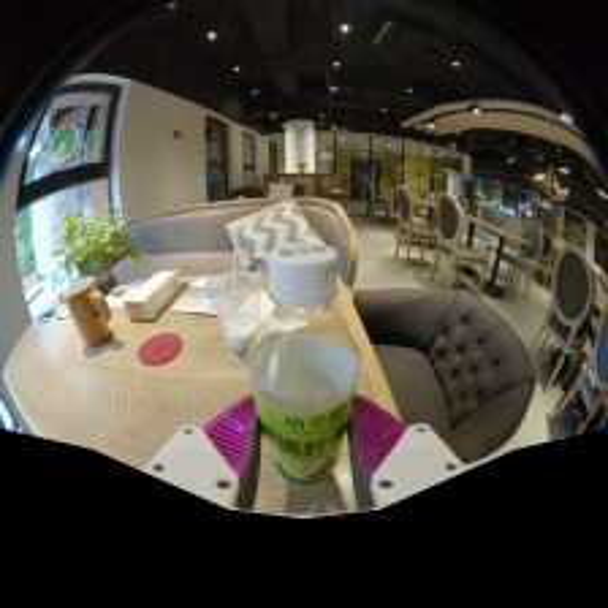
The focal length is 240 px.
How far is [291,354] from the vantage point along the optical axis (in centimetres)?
9.2

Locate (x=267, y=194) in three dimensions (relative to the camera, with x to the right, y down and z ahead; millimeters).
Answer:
(-651, -1854, 3719)

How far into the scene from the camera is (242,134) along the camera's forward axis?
4.20m

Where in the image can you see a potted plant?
(96, 245)

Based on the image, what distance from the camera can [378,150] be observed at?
5062 millimetres

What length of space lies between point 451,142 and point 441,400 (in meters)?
6.81

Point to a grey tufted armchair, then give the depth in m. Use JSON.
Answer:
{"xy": [462, 359], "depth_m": 0.559}

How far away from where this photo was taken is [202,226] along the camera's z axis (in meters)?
1.44

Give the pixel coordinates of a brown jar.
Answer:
(93,316)

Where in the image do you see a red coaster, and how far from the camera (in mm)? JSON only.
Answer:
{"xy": [161, 348], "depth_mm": 356}

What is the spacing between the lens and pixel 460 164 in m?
4.74

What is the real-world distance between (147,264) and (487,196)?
689.1cm

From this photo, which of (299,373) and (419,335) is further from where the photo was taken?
(419,335)

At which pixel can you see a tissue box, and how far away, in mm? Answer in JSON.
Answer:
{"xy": [150, 291], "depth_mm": 434}

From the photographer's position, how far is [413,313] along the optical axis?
715mm

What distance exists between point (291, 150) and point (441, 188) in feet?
13.94

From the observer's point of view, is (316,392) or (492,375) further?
(492,375)

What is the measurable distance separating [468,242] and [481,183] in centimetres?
392.3

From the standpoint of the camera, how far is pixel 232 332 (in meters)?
0.35

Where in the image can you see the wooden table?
[109,394]

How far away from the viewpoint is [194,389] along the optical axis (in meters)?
0.29

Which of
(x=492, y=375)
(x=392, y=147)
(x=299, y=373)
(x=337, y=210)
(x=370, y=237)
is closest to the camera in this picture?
(x=299, y=373)

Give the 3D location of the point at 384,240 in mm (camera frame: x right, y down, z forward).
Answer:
(1348, -1073, 3824)
